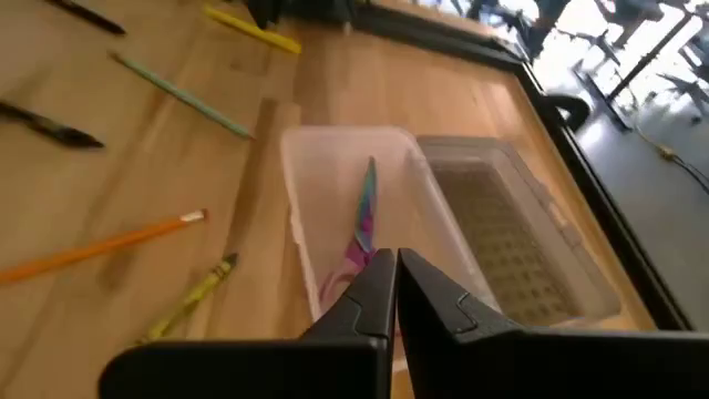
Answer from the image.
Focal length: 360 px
L/R offset to the orange pencil located at column 58, row 261 from the tips? No need to be exact. Answer: 0.21 metres left
For the orange pencil located at column 58, row 261, give the up-or-down offset from the gripper's boresight in the wrist image. No need to be exact. Answer: 0.06 metres down
What advance is still needed to bring the fingertips level with the orange pencil located at column 58, row 261? No need to be exact. Answer: 0.11 metres
